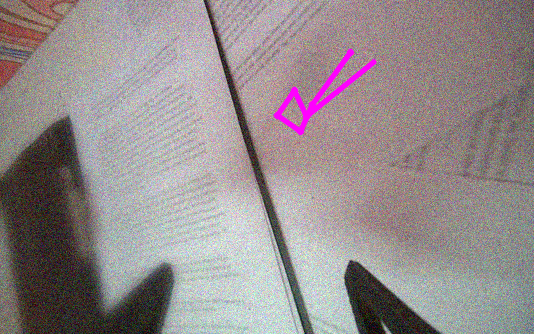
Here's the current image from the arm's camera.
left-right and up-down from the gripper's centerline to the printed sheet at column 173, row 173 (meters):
0.077 to the left; 0.002 up
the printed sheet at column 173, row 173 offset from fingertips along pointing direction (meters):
0.095
